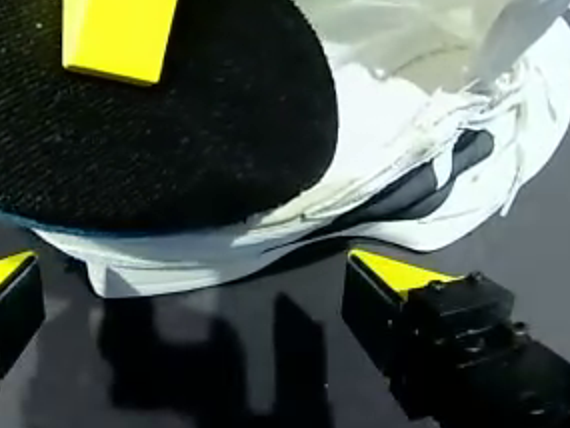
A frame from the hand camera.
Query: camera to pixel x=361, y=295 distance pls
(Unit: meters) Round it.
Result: about 0.11 meters
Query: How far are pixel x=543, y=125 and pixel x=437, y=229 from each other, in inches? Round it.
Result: about 3 inches
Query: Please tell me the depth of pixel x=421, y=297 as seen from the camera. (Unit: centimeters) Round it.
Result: about 9 centimeters
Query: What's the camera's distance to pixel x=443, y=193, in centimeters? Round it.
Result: about 17 centimeters
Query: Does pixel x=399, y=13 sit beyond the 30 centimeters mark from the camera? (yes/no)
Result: no
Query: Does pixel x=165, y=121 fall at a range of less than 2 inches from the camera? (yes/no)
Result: no
